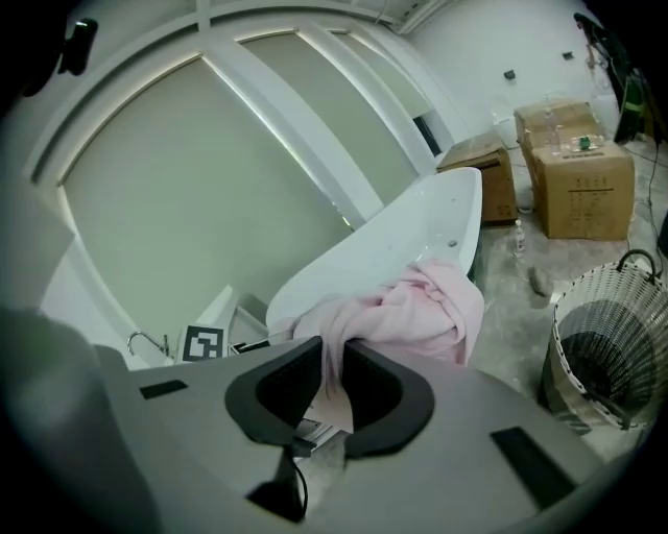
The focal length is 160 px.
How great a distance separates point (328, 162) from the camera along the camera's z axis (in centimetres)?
83.1

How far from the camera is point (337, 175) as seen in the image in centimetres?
86.1

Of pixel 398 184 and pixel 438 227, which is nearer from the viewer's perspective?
pixel 438 227

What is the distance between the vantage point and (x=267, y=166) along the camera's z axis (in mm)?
861

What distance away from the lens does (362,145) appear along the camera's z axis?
42.41 inches

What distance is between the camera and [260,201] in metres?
0.869

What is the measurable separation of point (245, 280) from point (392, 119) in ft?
5.797

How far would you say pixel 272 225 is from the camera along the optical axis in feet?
3.005

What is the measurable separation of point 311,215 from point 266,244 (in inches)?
13.52

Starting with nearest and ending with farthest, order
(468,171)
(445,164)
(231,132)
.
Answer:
(468,171) → (231,132) → (445,164)

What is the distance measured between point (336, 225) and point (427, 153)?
111.6 centimetres

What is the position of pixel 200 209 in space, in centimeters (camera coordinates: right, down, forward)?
(-78.3, -30.4, 72.3)

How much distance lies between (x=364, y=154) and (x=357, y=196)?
18.68 inches

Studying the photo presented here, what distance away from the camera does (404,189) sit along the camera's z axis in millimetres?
1285

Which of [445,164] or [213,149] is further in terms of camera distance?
[445,164]

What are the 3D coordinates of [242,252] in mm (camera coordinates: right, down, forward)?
(-553, -51, 852)

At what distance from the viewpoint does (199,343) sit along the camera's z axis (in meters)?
0.158
